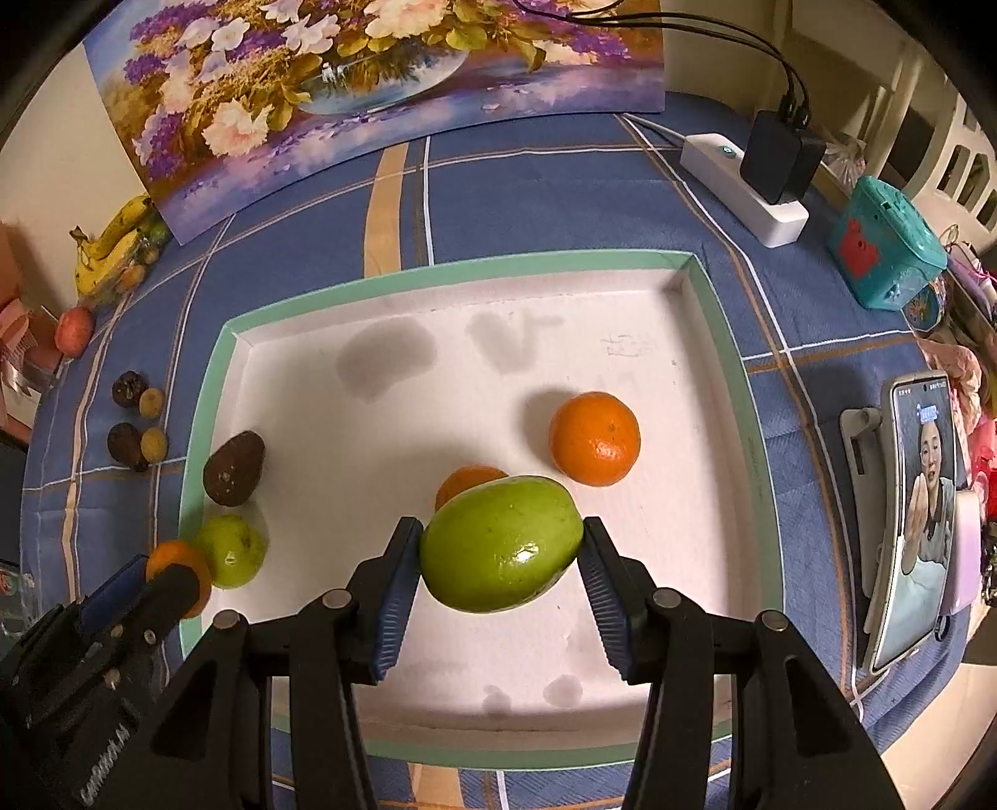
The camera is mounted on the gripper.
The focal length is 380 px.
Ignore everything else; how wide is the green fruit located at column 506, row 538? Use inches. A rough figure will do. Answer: 2 in
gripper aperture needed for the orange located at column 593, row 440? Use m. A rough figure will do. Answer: 0.04 m
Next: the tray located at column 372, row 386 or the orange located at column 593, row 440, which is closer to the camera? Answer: the orange
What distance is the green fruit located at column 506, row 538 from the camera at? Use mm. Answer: 88 mm
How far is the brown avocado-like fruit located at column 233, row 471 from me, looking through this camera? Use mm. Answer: 164 mm
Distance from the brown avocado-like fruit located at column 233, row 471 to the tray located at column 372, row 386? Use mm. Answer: 89 mm
